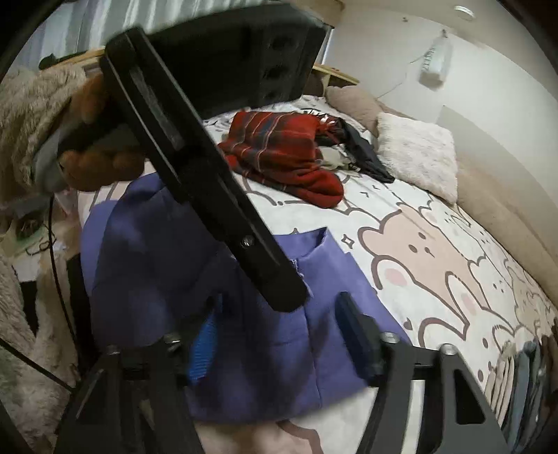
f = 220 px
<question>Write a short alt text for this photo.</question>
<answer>A gripper's wrist camera looks over a bed with a blue garment in front and folded plaid fabric and pillows farther back.</answer>
<question>Is pixel [341, 205] more remote from the camera than pixel [442, 207]?</question>
<answer>No</answer>
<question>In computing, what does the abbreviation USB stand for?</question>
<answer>Universal Serial Bus</answer>
<question>I want the one farther from the camera, the fluffy white pillow at [419, 153] or the red plaid garment at [283, 153]. Answer in a sentence.</question>
<answer>Comparing how far the fluffy white pillow at [419, 153] and the red plaid garment at [283, 153] are from the camera, the farther is the fluffy white pillow.</answer>
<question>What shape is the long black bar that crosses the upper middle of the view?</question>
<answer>It is a long, straight, narrow bar with a blunt, slightly rounded end.</answer>
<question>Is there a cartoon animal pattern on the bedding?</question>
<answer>Yes, the bedding is printed with outlined cartoon animals.</answer>
<question>How far off is the red plaid garment at [283, 153] from the fluffy white pillow at [419, 153], in inches? Round it. Answer in a sentence.</question>
<answer>The direct distance between the fluffy white pillow at [419, 153] and the red plaid garment at [283, 153] works out to 23 inches.</answer>
